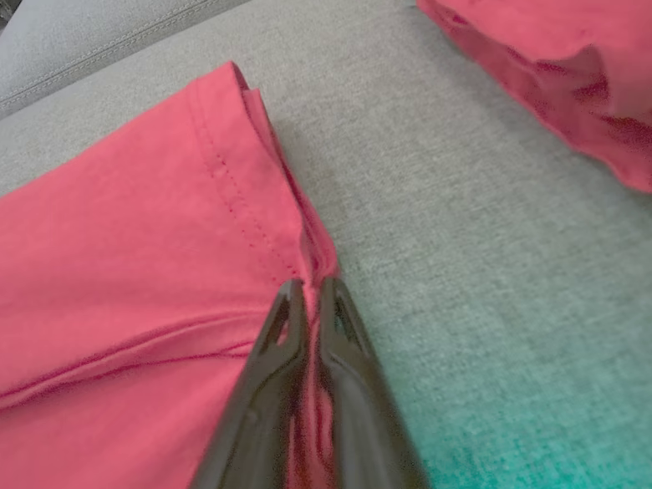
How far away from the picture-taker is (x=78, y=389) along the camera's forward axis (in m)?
0.101

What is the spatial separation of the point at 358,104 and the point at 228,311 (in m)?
0.087

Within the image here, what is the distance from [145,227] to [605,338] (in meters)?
0.115

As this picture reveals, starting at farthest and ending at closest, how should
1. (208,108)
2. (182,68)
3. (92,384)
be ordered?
1. (182,68)
2. (208,108)
3. (92,384)

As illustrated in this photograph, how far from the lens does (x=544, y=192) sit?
0.346 feet

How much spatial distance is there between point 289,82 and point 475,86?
0.071 metres

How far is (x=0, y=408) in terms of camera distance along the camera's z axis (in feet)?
0.332

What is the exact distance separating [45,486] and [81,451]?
0.011m

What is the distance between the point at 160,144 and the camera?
129 mm

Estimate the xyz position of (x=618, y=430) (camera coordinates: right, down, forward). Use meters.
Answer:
(0.053, 0.034, 0.074)

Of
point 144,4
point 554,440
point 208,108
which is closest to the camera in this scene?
point 554,440

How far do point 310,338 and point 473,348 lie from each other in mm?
34

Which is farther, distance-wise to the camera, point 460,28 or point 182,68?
point 182,68

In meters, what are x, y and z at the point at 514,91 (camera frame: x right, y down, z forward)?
(0.056, -0.045, 0.126)

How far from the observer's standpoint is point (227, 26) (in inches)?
9.16

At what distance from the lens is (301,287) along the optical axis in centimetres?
9.7

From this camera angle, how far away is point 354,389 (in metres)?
0.070

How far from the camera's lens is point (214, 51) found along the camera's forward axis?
21.1cm

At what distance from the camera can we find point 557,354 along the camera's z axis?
0.274 feet

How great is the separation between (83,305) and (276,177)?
0.064m

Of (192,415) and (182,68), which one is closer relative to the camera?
(192,415)

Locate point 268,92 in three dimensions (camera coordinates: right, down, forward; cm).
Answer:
(-2.3, -6.1, 16.5)

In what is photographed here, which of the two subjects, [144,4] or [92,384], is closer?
[92,384]
